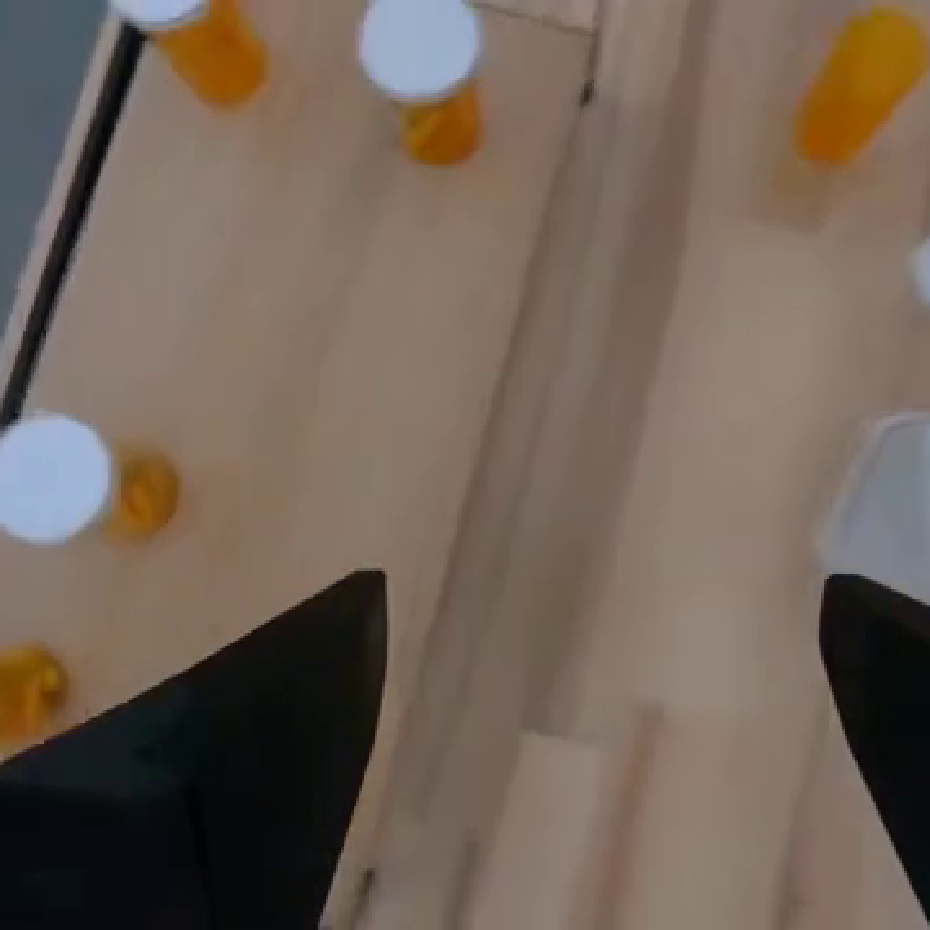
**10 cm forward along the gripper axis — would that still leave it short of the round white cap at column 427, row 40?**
Yep.

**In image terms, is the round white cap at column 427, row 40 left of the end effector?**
Yep.

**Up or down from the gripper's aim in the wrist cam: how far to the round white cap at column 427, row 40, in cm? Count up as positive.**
10

